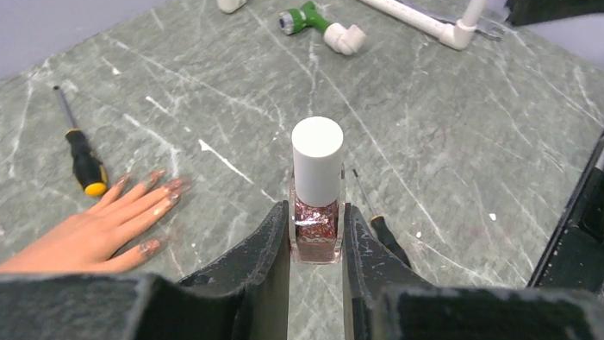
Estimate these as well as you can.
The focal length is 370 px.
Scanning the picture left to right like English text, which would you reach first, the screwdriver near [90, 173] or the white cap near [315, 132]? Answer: the screwdriver
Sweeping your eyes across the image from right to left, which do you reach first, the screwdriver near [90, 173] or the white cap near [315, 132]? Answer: the white cap
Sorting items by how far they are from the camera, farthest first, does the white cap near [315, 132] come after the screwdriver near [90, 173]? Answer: yes
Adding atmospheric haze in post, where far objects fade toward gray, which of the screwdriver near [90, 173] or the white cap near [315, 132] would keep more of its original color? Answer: the white cap
